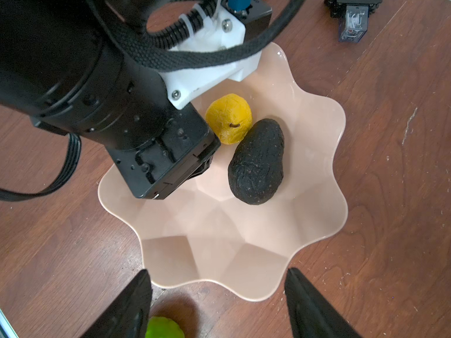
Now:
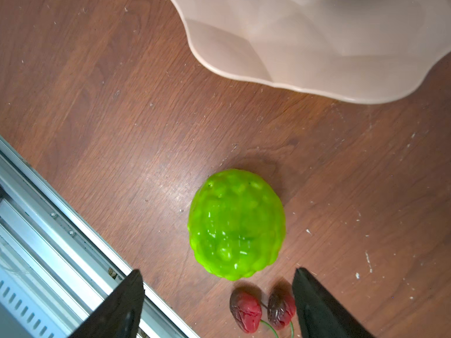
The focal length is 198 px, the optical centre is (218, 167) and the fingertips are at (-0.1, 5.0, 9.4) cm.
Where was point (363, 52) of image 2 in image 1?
[258, 243]
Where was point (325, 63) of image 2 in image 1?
[235, 254]
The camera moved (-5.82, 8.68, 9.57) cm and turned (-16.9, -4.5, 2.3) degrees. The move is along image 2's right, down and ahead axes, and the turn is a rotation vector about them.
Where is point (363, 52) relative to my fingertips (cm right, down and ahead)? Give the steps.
Match in image 1: (258, 243)
Lens distortion: small, but non-square pixels can throw off triangulation
Depth ≈ 12.6 cm
Right of the camera ≈ 9.2 cm
Down from the camera ≈ -6.9 cm
From the fingertips = (right, down, depth) − fingertips = (9.2, -6.9, 12.6) − (-0.1, 5.0, 9.4) = (9.3, -11.9, 3.2) cm
Is that point where the fingertips would close? no
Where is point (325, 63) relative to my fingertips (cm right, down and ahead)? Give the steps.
Match in image 1: (235, 254)
Lens distortion: small, but non-square pixels can throw off triangulation
Depth ≈ 12.9 cm
Right of the camera ≈ 7.0 cm
Down from the camera ≈ -6.3 cm
From the fingertips = (right, down, depth) − fingertips = (7.0, -6.3, 12.9) − (-0.1, 5.0, 9.4) = (7.1, -11.3, 3.5) cm
Is that point where the fingertips would close? no
